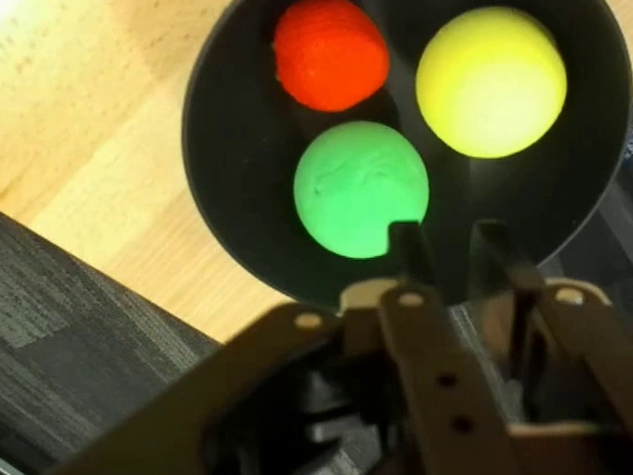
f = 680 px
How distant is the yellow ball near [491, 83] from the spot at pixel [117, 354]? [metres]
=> 1.548 m.
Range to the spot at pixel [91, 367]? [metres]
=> 1.686 m.
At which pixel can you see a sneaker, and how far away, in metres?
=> I don't see a sneaker.
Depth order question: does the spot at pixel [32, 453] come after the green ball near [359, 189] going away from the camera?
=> Yes.
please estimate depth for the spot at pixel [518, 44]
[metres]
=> 0.251 m.
